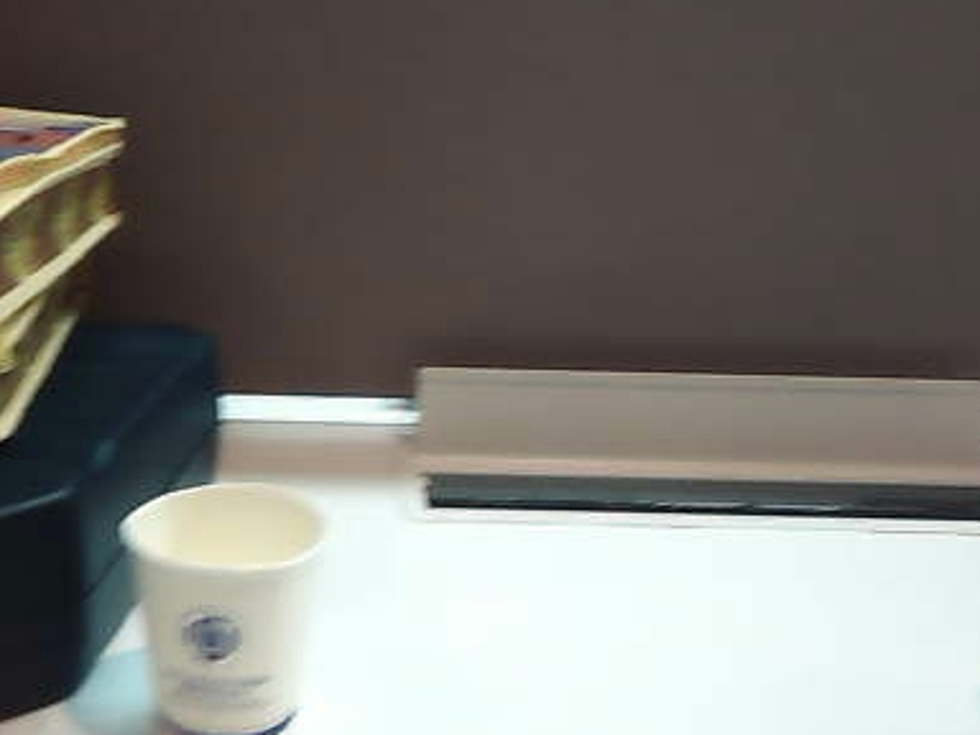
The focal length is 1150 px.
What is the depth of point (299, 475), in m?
0.691
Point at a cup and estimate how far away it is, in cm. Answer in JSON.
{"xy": [236, 595], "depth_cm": 39.1}
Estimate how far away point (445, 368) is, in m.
0.721
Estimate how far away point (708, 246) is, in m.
0.729
